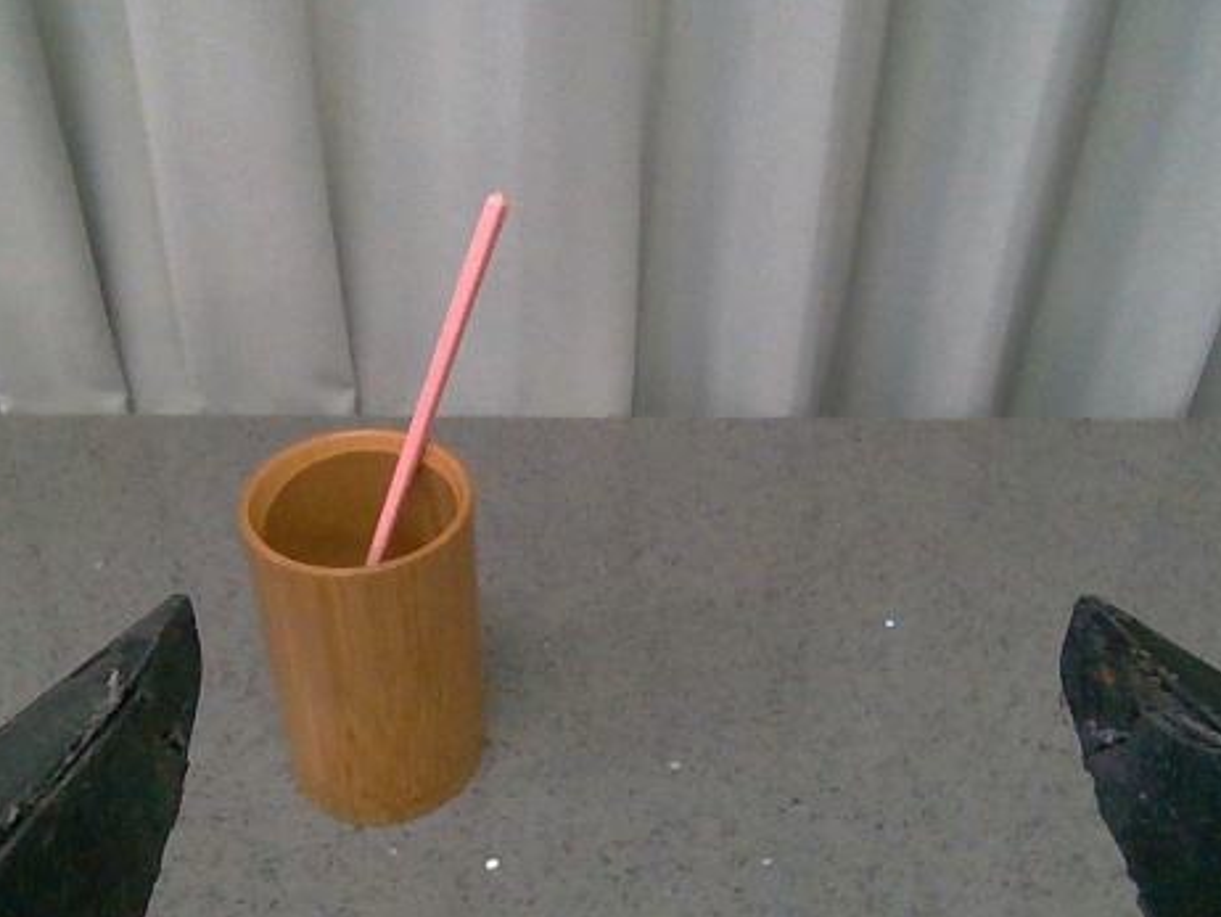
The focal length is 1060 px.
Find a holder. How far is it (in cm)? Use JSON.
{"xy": [366, 627], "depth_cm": 34.6}
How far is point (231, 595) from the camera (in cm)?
51.0
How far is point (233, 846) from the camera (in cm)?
39.4
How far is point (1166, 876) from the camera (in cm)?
8.5
